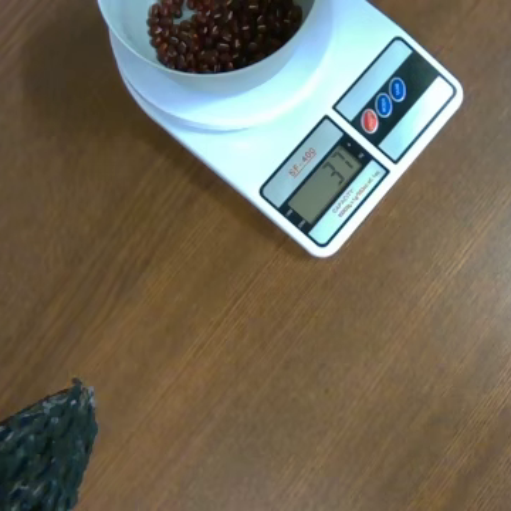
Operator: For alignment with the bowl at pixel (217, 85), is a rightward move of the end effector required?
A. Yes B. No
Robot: B
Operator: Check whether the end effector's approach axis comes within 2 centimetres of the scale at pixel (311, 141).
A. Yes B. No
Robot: A
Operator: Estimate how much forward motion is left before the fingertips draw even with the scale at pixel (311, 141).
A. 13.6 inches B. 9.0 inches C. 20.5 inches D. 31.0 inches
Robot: B
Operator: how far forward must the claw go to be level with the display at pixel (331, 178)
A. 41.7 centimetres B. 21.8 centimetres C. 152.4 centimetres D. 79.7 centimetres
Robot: B
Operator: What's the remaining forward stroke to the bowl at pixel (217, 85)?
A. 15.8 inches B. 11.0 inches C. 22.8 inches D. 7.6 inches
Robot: D
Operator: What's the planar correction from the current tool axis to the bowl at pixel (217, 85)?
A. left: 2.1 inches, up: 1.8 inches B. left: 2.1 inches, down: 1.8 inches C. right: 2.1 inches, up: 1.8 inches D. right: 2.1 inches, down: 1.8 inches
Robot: A
